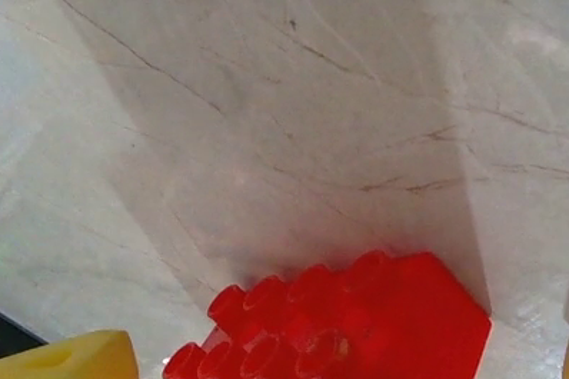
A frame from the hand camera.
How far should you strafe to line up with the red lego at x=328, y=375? left by 3 mm
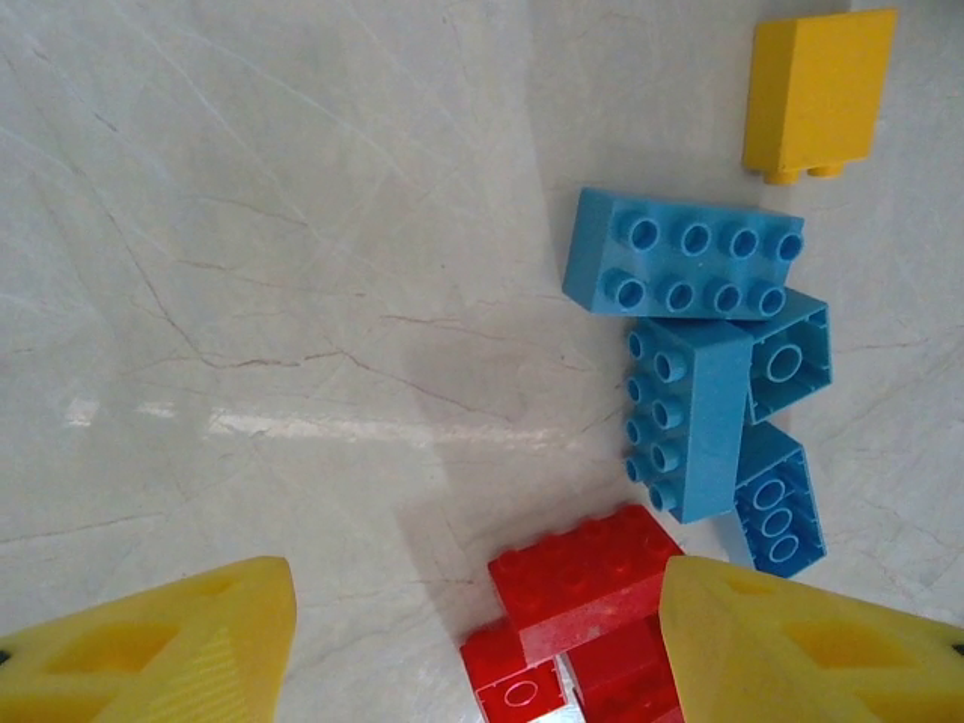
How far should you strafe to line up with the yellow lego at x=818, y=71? right by 91 mm
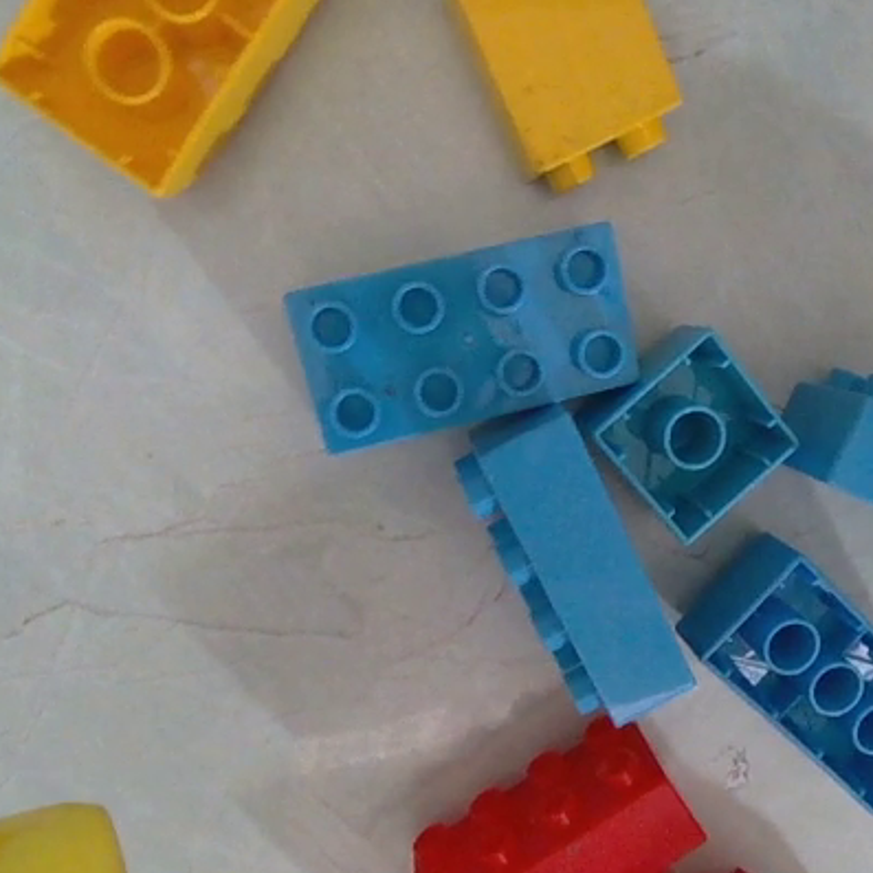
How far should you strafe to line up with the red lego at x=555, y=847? right by 3 mm
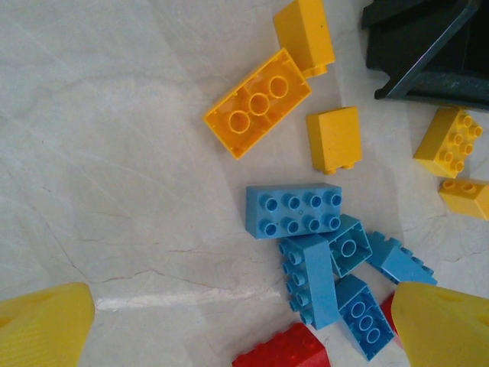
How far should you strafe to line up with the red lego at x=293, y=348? right by 37 mm
